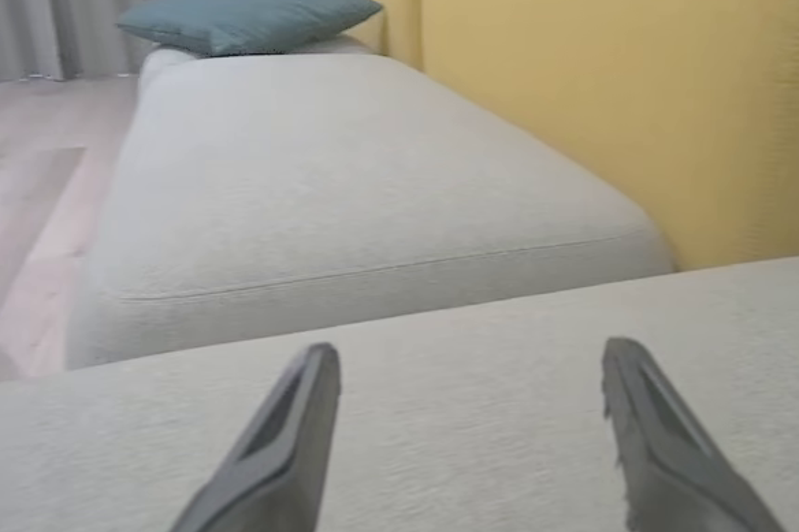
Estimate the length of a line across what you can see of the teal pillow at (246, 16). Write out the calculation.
Physical size ≈ 63.7 cm
Edges: (118, 22), (379, 10)
Size in pixels = √((379 - 118)² + (22 - 10)²) = 261 px
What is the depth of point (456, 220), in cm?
61.5
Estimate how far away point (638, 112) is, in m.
0.75
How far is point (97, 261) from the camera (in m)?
0.57
